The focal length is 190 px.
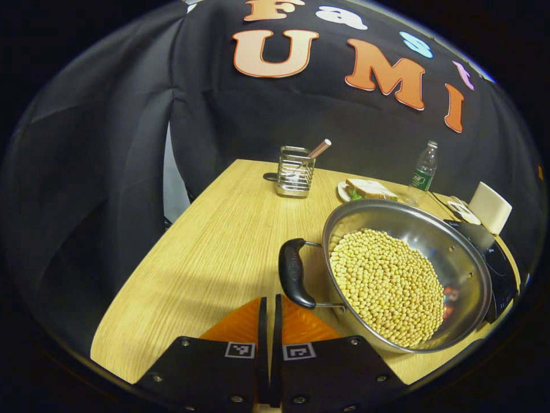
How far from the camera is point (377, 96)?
0.48m

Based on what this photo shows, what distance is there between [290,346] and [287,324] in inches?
1.10

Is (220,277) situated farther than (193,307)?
Yes

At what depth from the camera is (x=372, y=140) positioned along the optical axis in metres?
0.59

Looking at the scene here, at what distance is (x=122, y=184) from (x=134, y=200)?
0.09m

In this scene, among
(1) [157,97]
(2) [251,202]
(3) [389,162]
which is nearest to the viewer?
(2) [251,202]

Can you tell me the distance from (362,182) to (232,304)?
1.399 feet

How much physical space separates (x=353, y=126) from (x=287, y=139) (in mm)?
263

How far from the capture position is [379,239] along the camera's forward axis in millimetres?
261

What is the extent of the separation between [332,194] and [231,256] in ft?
1.01

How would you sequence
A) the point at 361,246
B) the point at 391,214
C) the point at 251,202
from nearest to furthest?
the point at 361,246, the point at 391,214, the point at 251,202

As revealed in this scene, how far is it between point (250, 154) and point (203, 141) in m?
0.23

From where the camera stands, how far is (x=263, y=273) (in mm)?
206

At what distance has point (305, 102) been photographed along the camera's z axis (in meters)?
0.56

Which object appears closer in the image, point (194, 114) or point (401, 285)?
point (401, 285)

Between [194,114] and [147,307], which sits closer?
[147,307]

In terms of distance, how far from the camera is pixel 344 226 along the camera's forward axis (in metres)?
0.26

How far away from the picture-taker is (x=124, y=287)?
0.452 feet

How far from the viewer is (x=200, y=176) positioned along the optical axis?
778 mm

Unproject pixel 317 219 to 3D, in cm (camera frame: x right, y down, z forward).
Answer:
(7.9, 2.7, 32.9)

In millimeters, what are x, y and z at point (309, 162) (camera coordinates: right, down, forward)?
(70, -101, 359)

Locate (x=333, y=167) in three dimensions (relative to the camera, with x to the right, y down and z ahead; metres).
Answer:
(0.231, -0.177, 0.685)

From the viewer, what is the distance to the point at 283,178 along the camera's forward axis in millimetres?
379
